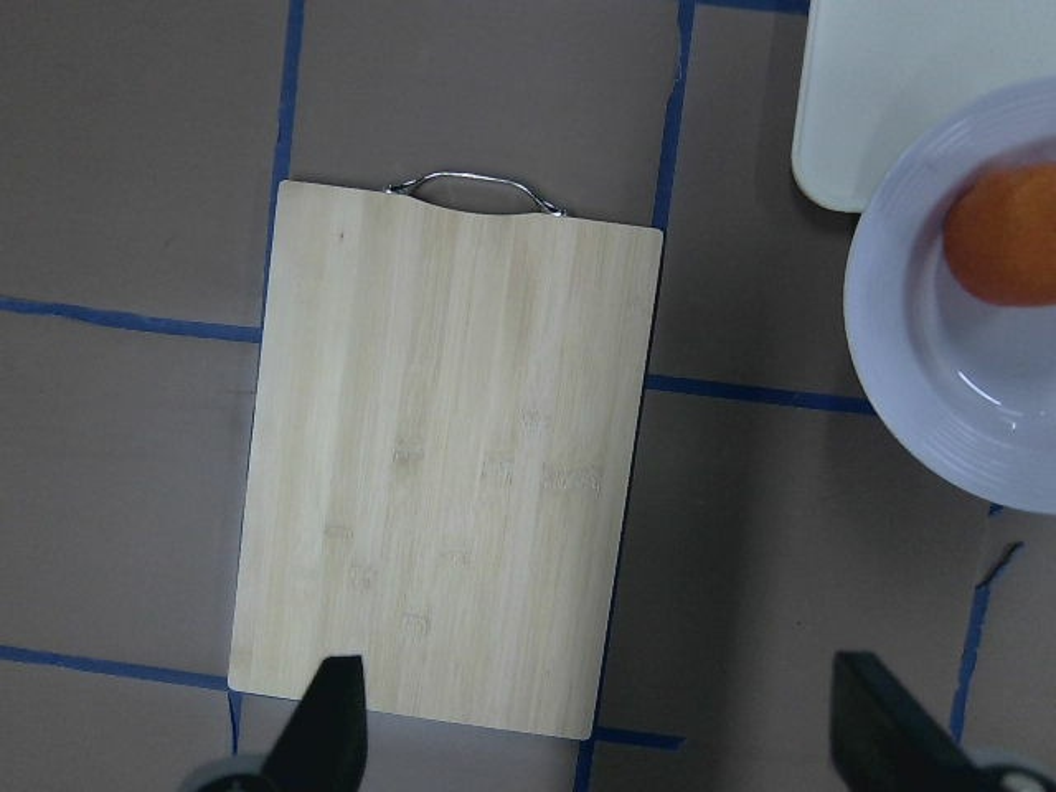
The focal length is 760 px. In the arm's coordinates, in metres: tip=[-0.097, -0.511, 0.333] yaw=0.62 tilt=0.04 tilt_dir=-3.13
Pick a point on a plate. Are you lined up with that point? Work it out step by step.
Plate: pixel (954, 370)
Spot straight below the gripper: (567, 445)
Gap right in the picture ≈ 0.220 m
Gap up in the picture ≈ 0.047 m
Picture right, in the arm's axes = (cos(yaw), sin(yaw)) = (cos(0.62), sin(0.62)) = (0.814, 0.581)
Picture up, in the arm's axes = (-sin(yaw), cos(yaw)) = (-0.581, 0.814)
Move = gap right * picture right + gap up * picture up = 0.220 * (0.814, 0.581) + 0.047 * (-0.581, 0.814) = (0.152, 0.166) m
Goal = tip + move = (-0.097, -0.511) + (0.152, 0.166) = (0.055, -0.345) m
Length of the move = sqrt(0.152^2 + 0.166^2) = 0.225 m
Lined up (within 0.02 m)? 0.225 >= 0.02, so no
